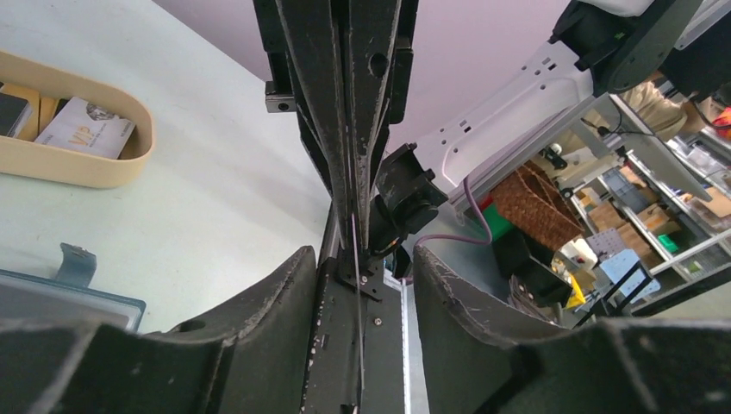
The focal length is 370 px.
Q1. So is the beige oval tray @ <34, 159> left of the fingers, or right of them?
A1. left

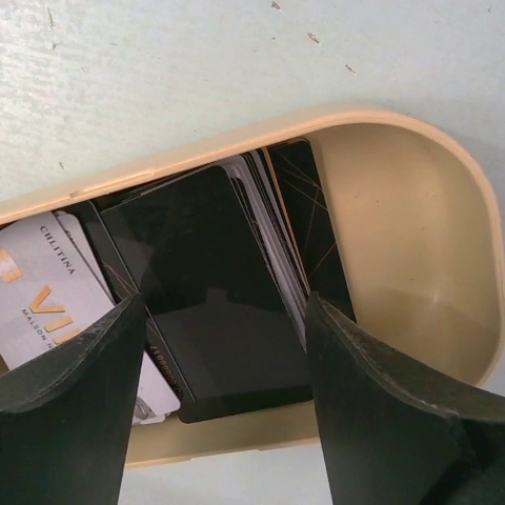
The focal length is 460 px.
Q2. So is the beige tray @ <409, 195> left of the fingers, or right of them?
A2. right

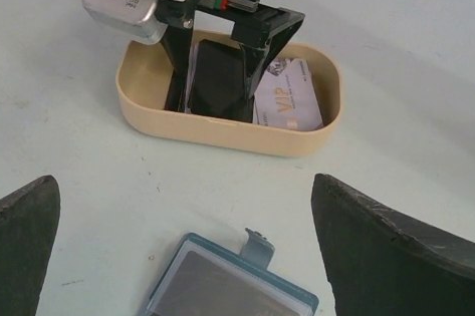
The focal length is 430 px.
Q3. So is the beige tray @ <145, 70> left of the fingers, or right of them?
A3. left

